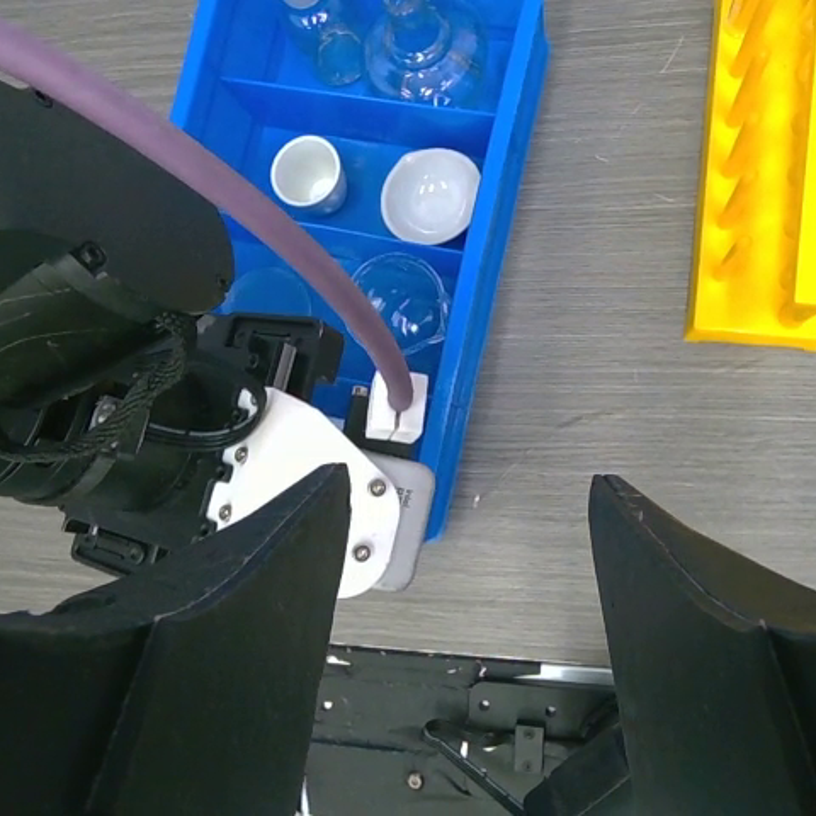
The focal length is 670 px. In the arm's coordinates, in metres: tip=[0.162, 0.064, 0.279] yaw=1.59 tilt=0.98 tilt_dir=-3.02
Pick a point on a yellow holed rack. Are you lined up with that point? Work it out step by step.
Yellow holed rack: pixel (772, 267)
Where the gripper would land if lowered vertically: (544, 478)
Gap right in the picture ~ 0.136 m
Gap up in the picture ~ 0.124 m
Picture right, in the arm's axes = (cos(yaw), sin(yaw)) = (cos(1.59), sin(1.59)) = (-0.019, 1.000)
Picture up, in the arm's axes = (-sin(yaw), cos(yaw)) = (-1.000, -0.019)
Move = gap right * picture right + gap up * picture up = 0.136 * (-0.019, 1.000) + 0.124 * (-1.000, -0.019) = (-0.127, 0.134) m
Target = tip + move = (0.162, 0.064) + (-0.127, 0.134) = (0.035, 0.198) m
Length of the move = sqrt((-0.127)**2 + 0.134**2) = 0.185 m
Lined up (within 0.02 m)? 0.185 >= 0.02, so no
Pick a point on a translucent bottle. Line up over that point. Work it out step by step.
Translucent bottle: pixel (425, 46)
Where the gripper would land if lowered vertically: (544, 478)
Gap right in the picture ~ -0.060 m
Gap up in the picture ~ 0.244 m
Picture right, in the arm's axes = (cos(yaw), sin(yaw)) = (cos(1.59), sin(1.59)) = (-0.019, 1.000)
Picture up, in the arm's axes = (-sin(yaw), cos(yaw)) = (-1.000, -0.019)
Move = gap right * picture right + gap up * picture up = -0.060 * (-0.019, 1.000) + 0.244 * (-1.000, -0.019) = (-0.243, -0.065) m
Target = tip + move = (0.162, 0.064) + (-0.243, -0.065) = (-0.081, -0.001) m
Length of the move = sqrt((-0.243)**2 + (-0.065)**2) = 0.252 m
Lined up to begin with (within 0.02 m)? 0.252 >= 0.02, so no
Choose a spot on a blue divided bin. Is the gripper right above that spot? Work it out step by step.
Blue divided bin: pixel (250, 94)
Where the gripper would land if lowered vertically: (544, 478)
Gap right in the picture ~ -0.176 m
Gap up in the picture ~ 0.235 m
Picture right, in the arm's axes = (cos(yaw), sin(yaw)) = (cos(1.59), sin(1.59)) = (-0.019, 1.000)
Picture up, in the arm's axes = (-sin(yaw), cos(yaw)) = (-1.000, -0.019)
Move = gap right * picture right + gap up * picture up = -0.176 * (-0.019, 1.000) + 0.235 * (-1.000, -0.019) = (-0.232, -0.180) m
Target = tip + move = (0.162, 0.064) + (-0.232, -0.180) = (-0.070, -0.116) m
Length of the move = sqrt((-0.232)**2 + (-0.180)**2) = 0.294 m
Lined up (within 0.02 m)? 0.294 >= 0.02, so no
